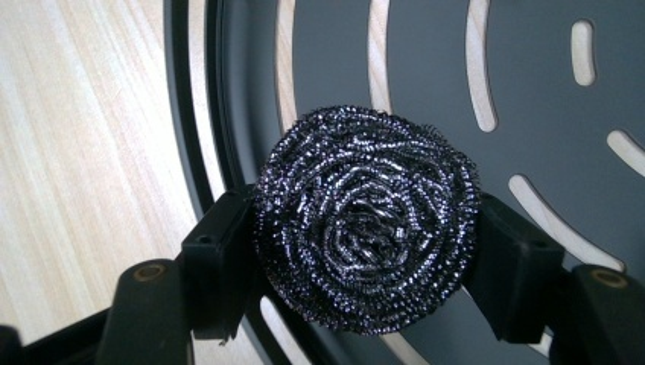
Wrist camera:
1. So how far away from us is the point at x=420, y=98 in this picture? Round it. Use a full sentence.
Measured from the camera, the point at x=420, y=98 is 14 cm away.
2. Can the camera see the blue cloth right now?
no
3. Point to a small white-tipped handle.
I can't answer that: there isn't a small white-tipped handle in the photo.
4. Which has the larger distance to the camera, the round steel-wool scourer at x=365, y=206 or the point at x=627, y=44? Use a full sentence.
Out of the round steel-wool scourer at x=365, y=206 and the point at x=627, y=44, the one further from the camera is the point at x=627, y=44.
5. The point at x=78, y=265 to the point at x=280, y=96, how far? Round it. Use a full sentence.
The segment joining the point at x=78, y=265 and the point at x=280, y=96 has a length of 13 cm.
